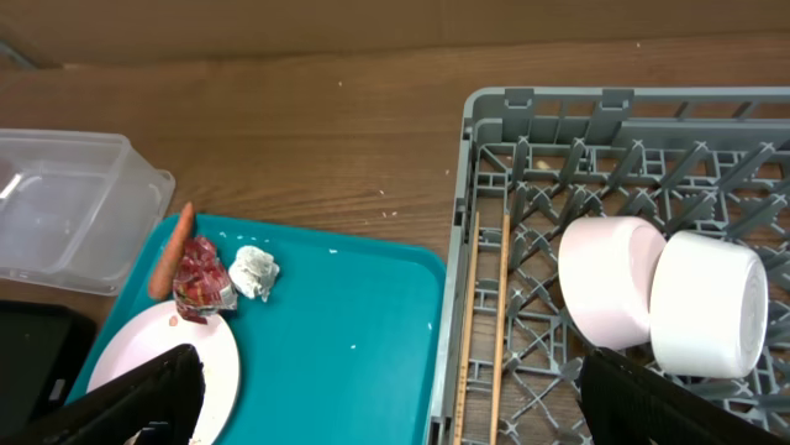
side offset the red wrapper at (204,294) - Left 0.22 m
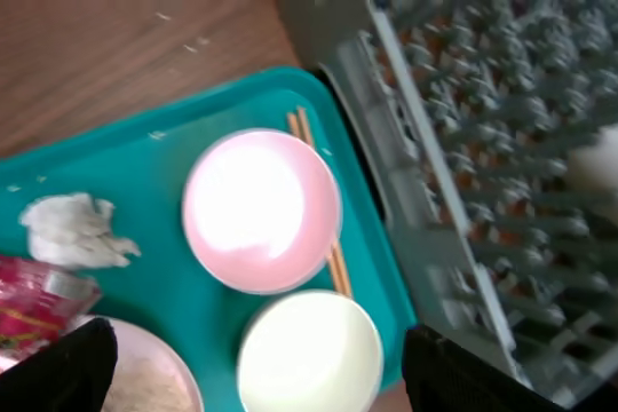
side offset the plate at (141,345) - Left 0.09 m
